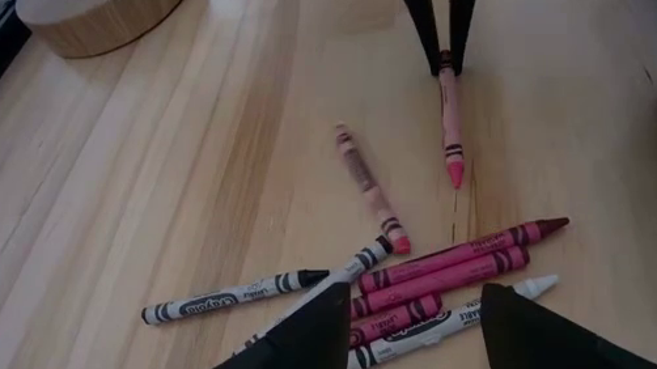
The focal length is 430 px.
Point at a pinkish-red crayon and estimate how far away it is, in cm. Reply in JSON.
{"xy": [525, 234], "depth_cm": 17.5}
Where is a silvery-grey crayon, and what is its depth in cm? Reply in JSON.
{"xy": [295, 280], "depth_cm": 18.9}
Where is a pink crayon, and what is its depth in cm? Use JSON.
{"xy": [359, 170], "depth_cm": 21.6}
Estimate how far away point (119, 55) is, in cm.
33.0
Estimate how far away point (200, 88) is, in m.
0.285
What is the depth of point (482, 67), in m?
0.236
